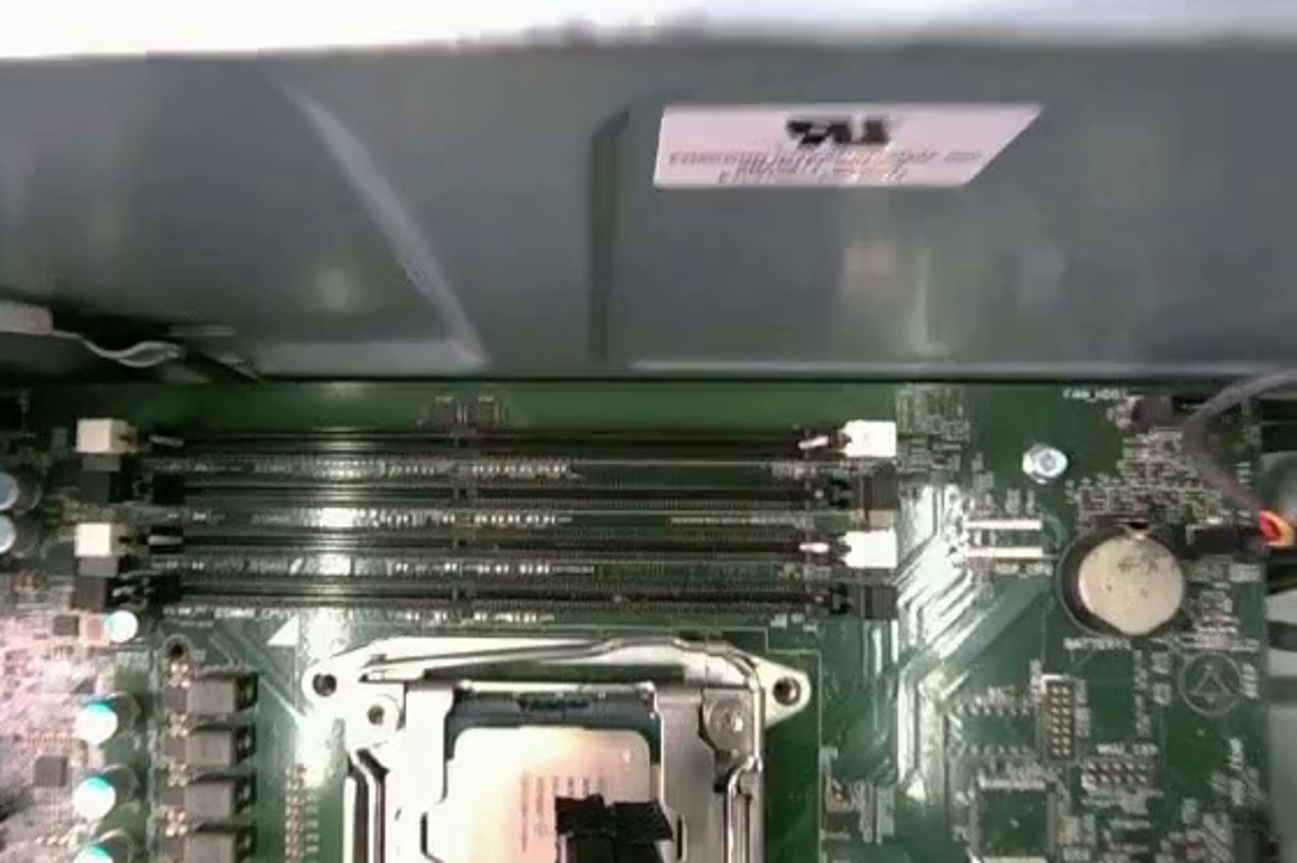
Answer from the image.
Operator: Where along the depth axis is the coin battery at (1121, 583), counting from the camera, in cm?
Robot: Roughly 17.8 centimetres from the viewpoint.
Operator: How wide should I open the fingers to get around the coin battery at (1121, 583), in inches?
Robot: About 0.9 inches, judging by the image.
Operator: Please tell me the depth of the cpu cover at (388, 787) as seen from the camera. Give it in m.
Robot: That's 0.183 metres.
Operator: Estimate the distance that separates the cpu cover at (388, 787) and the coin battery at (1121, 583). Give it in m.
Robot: Around 0.150 metres, point to point.
